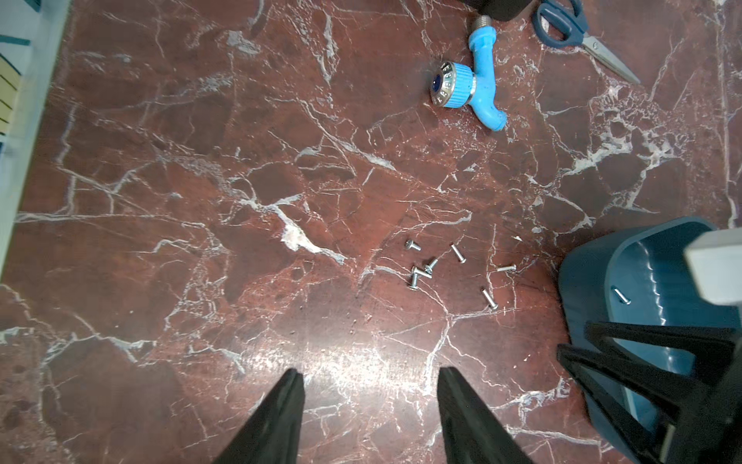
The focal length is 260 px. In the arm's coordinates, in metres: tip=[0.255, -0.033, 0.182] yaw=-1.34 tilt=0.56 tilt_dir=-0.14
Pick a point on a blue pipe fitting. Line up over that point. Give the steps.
Blue pipe fitting: pixel (460, 87)
Spot straight below the gripper: (333, 294)
Offset right in the picture ≈ 0.118 m
Offset up in the picture ≈ 0.189 m
Picture right, in the arm's axes = (cos(yaw), sin(yaw)) = (cos(-1.34), sin(-1.34)) = (0.229, -0.973)
Picture up, in the arm's axes = (-sin(yaw), cos(yaw)) = (0.973, 0.229)
Move = offset right × picture right + offset up × picture up = 0.118 × (0.229, -0.973) + 0.189 × (0.973, 0.229) = (0.211, -0.072) m
New position = tip + move = (0.255, -0.033) + (0.211, -0.072) = (0.466, -0.105) m
Length of the move = √(0.211² + (-0.072)²) = 0.223 m
Lined up before the move (within 0.02 m)? 0.223 ≥ 0.02, so no
